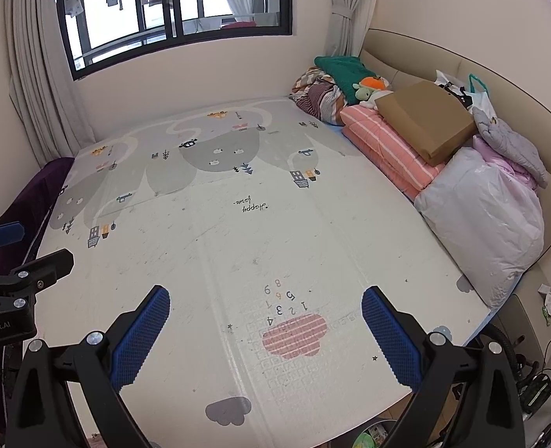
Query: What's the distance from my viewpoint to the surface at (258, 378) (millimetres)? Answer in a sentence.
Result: The z-distance from the camera to the surface at (258, 378) is 459 mm.
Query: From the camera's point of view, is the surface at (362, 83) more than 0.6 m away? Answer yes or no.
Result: yes
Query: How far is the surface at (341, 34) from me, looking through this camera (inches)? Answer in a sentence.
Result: The surface at (341, 34) appears at a camera distance of 47.4 in.
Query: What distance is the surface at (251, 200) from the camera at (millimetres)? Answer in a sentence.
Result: The camera is separated from the surface at (251, 200) by 820 mm.
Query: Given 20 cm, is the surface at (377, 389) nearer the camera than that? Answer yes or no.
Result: no
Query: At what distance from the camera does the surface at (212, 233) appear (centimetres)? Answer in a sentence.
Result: The surface at (212, 233) is at a depth of 72.4 cm.
